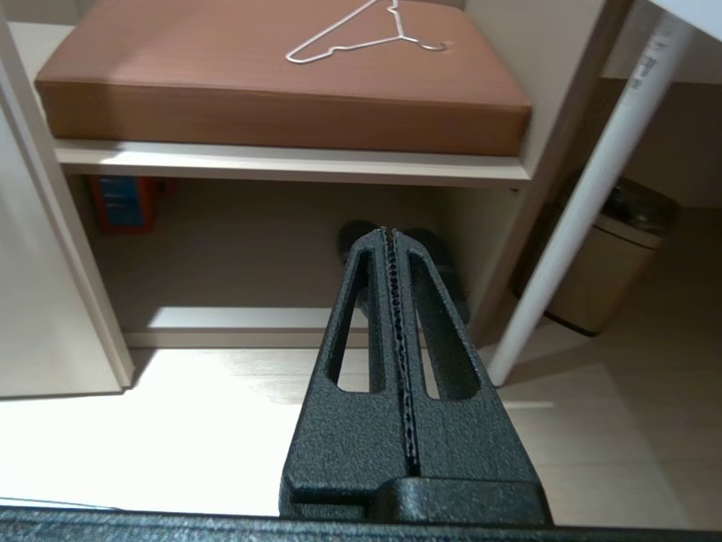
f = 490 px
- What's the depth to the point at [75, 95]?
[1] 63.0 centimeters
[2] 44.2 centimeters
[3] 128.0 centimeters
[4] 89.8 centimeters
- [1]
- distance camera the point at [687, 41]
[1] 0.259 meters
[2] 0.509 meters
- [2]
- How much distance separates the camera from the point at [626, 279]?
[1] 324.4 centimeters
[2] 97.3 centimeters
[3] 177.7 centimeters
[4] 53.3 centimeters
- [2]
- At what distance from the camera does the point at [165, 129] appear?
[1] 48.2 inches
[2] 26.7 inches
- [2]
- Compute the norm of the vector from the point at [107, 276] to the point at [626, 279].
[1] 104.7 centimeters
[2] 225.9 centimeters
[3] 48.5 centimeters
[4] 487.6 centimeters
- [1]
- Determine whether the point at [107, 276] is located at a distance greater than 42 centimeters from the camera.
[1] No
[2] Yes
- [2]
